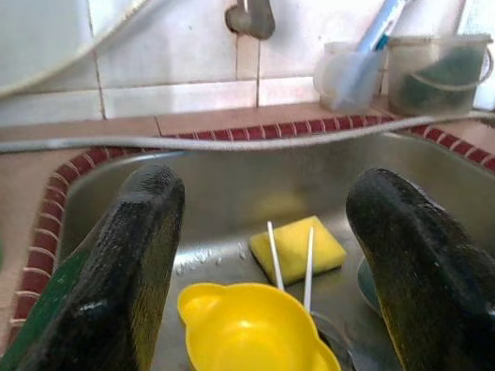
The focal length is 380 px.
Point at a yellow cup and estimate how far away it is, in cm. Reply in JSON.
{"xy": [256, 336], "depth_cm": 33.6}
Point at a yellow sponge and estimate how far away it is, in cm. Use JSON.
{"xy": [298, 248], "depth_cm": 44.4}
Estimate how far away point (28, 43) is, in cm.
37.9
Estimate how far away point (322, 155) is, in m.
0.444
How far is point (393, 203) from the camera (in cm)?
8.4
